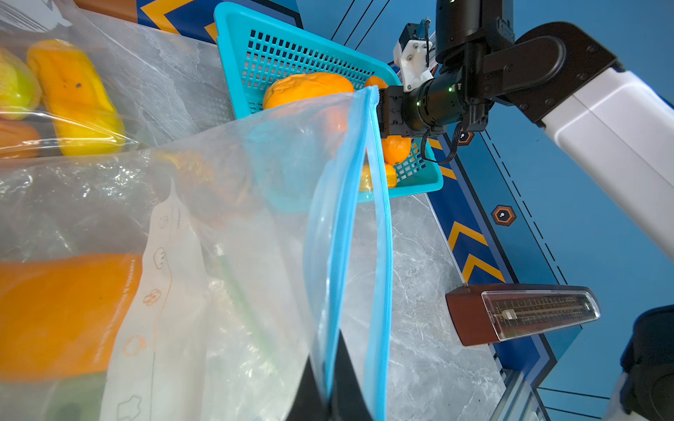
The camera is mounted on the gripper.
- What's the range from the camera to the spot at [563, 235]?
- Roughly 18.1 inches
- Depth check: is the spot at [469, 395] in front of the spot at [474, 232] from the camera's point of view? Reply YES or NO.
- YES
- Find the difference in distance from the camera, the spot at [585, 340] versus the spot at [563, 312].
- Roughly 3.4 inches
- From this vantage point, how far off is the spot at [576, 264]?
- Roughly 17.8 inches
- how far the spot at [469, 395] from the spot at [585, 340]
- Roughly 10.0 inches
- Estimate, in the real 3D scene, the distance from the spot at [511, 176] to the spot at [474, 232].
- Roughly 5.7 inches
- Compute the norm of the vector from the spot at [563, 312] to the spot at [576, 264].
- Roughly 5.8 inches
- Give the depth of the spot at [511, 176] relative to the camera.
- Roughly 20.2 inches
